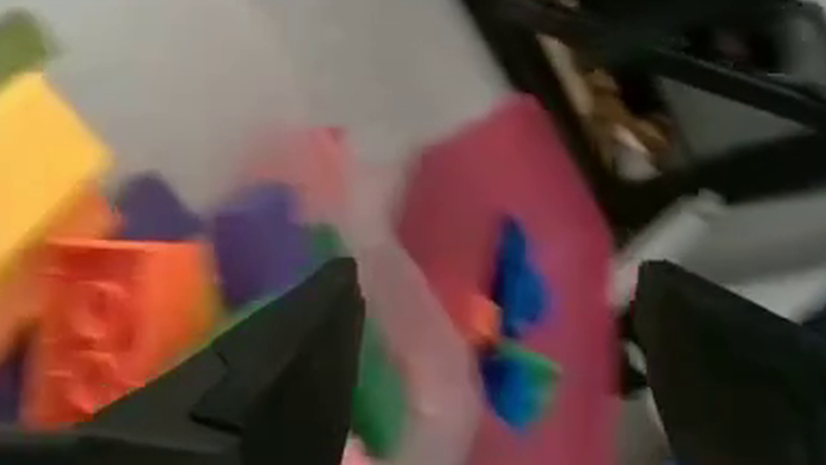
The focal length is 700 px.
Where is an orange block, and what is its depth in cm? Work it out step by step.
Position in the image: (130, 312)
Edge pixels: (40, 333), (208, 333)
Size in pixels = 208 − 40 = 168 px
True size ≈ 3.7 cm
Distance = focal length × true size / size in pixels = 700 × 3.7 / 168 = 15.4 cm
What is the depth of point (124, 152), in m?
0.226
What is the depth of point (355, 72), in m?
0.352
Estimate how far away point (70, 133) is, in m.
0.174
